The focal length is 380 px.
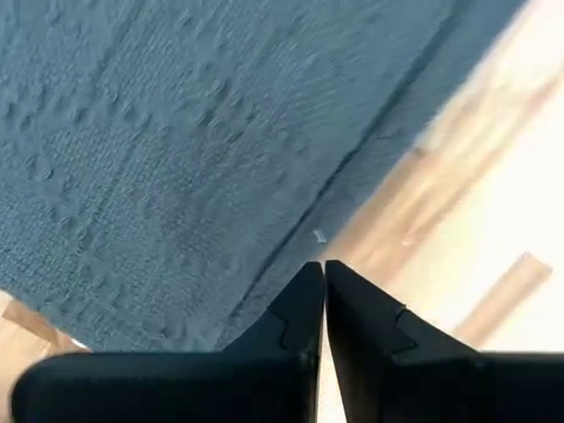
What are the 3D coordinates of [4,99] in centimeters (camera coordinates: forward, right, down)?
(11.6, -8.4, -3.4)

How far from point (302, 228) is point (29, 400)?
94mm

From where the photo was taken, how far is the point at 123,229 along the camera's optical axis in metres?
0.12

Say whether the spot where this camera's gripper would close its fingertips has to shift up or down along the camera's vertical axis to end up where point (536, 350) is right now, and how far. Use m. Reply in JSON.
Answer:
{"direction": "down", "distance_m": 0.032}

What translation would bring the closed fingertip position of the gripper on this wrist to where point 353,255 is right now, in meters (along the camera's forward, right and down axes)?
(0.017, 0.011, -0.005)

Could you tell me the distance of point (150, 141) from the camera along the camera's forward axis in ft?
0.39

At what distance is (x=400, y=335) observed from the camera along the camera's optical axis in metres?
0.06

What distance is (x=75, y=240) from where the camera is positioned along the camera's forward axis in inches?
4.98

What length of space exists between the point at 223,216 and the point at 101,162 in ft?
0.14

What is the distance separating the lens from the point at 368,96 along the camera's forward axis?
0.11 metres

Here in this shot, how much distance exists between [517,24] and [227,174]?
0.315ft

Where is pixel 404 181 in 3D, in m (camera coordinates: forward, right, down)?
(0.120, 0.039, -0.010)

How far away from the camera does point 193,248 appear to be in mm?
126

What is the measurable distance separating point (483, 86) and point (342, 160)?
0.155 ft

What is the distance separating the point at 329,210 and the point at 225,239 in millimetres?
35

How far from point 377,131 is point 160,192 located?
2.78 inches

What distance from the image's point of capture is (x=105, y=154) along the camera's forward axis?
119mm

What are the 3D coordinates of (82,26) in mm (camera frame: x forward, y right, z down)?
(110, -57, -53)

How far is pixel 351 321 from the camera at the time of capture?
7.6cm

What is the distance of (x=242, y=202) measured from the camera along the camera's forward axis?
122 millimetres

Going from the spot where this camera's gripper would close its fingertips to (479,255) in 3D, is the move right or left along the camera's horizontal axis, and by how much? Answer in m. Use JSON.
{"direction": "right", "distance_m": 0.053}

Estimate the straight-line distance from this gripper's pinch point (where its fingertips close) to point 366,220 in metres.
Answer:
0.03
